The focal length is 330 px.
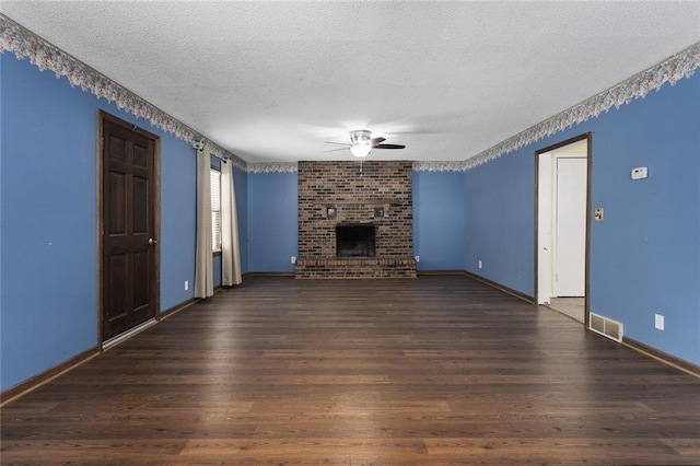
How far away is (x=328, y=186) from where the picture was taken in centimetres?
701

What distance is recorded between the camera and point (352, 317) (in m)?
3.89

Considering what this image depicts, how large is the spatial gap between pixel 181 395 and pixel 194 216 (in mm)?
3046

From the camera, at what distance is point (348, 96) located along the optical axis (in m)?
3.32

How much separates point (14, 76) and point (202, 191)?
103 inches

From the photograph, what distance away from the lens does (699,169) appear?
240 centimetres

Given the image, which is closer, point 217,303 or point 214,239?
point 217,303

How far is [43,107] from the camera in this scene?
2342 mm

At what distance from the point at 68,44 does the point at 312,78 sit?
5.83ft

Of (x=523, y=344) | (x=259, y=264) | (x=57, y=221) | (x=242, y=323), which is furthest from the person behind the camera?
(x=259, y=264)

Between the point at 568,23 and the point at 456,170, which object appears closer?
the point at 568,23

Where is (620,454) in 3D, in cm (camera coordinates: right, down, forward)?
(128, 105, 156)

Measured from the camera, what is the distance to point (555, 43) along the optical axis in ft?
7.73

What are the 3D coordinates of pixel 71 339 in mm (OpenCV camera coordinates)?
(-2150, 824, 2555)

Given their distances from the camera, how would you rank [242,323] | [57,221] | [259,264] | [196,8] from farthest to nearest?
[259,264], [242,323], [57,221], [196,8]

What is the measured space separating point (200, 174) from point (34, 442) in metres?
3.67

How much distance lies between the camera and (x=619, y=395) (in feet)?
6.90

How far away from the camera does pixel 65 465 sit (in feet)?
4.93

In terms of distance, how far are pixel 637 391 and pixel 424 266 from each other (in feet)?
16.7

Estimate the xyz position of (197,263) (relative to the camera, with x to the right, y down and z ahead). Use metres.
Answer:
(-2.16, 0.43, 4.68)

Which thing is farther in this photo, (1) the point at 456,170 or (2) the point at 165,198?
(1) the point at 456,170

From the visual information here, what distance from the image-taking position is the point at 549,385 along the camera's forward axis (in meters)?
2.23

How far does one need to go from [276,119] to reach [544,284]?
415cm
